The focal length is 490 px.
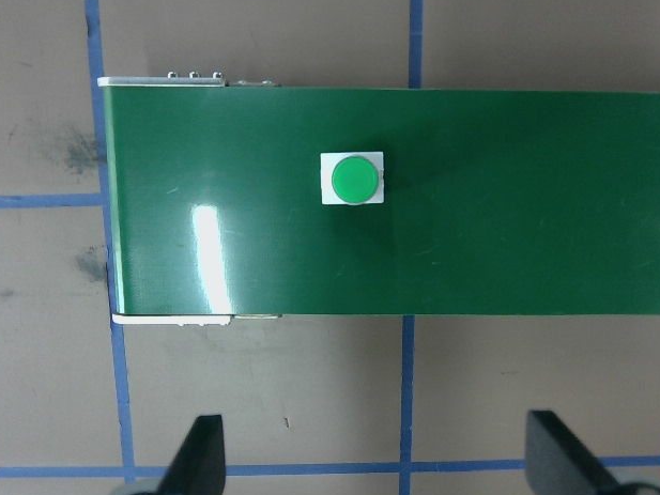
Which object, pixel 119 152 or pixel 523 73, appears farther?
pixel 523 73

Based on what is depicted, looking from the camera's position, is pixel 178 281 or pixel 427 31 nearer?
pixel 178 281

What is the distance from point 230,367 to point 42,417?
168 mm

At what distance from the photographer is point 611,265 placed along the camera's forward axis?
339mm

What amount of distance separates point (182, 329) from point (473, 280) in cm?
23.8

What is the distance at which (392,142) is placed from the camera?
32.4 centimetres

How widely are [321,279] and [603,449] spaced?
12.16 inches

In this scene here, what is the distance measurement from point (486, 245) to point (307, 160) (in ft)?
0.439

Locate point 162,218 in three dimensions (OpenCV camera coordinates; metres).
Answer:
(-0.112, -0.019, 0.330)

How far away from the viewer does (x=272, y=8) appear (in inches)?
14.54

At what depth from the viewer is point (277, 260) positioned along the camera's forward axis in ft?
1.103

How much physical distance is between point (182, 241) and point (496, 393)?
290 millimetres

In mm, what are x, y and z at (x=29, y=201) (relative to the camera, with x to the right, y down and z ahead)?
(-238, -37, 393)

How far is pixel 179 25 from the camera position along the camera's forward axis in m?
0.371

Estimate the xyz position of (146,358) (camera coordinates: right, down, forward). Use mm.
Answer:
(-154, 93, 417)

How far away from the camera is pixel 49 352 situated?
1.362 feet

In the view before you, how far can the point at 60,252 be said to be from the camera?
0.401m

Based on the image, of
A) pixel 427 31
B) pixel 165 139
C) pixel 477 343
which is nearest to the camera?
pixel 165 139

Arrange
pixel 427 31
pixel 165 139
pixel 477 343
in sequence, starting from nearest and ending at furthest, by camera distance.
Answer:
pixel 165 139 → pixel 427 31 → pixel 477 343

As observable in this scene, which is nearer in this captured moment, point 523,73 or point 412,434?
point 523,73

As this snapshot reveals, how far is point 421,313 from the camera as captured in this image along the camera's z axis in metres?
0.342

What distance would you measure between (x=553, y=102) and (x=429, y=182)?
95 mm

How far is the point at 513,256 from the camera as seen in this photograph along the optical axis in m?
0.337
